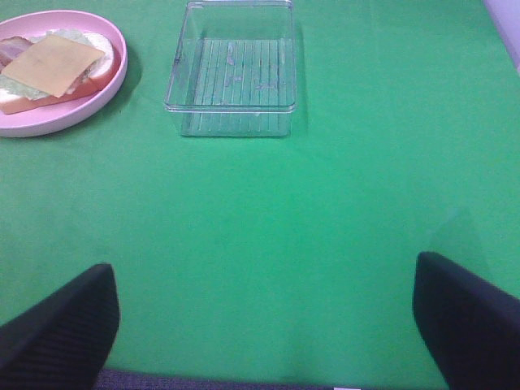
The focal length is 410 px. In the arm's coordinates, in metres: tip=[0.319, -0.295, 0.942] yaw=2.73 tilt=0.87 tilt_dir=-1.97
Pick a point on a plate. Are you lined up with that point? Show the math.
Plate: pixel (41, 121)
Spot straight below the gripper: (258, 359)
Error right in the image ~ -0.239 m
Error up in the image ~ 0.245 m
Image right, in the arm's axes = (cos(yaw), sin(yaw)) = (cos(2.73), sin(2.73)) = (-0.916, 0.400)
Image up, in the arm's axes = (-sin(yaw), cos(yaw)) = (-0.400, -0.916)
Move = error right * image right + error up * image up = -0.239 * (-0.916, 0.400) + 0.245 * (-0.400, -0.916) = (0.121, -0.320) m
Target = tip + move = (0.319, -0.295) + (0.121, -0.320) = (0.440, -0.615) m
Length of the move = sqrt(0.121**2 + (-0.320)**2) = 0.342 m
Lined up (within 0.02 m)? 0.342 >= 0.02, so no
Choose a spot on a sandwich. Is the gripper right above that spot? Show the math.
Sandwich: pixel (75, 79)
Spot straight below the gripper: (258, 359)
Error right in the image ~ -0.204 m
Error up in the image ~ 0.291 m
Image right, in the arm's axes = (cos(yaw), sin(yaw)) = (cos(2.73), sin(2.73)) = (-0.916, 0.400)
Image up, in the arm's axes = (-sin(yaw), cos(yaw)) = (-0.400, -0.916)
Move = error right * image right + error up * image up = -0.204 * (-0.916, 0.400) + 0.291 * (-0.400, -0.916) = (0.070, -0.348) m
Target = tip + move = (0.319, -0.295) + (0.070, -0.348) = (0.389, -0.643) m
Length of the move = sqrt(0.070**2 + (-0.348)**2) = 0.355 m
Lined up (within 0.02 m)? 0.355 >= 0.02, so no
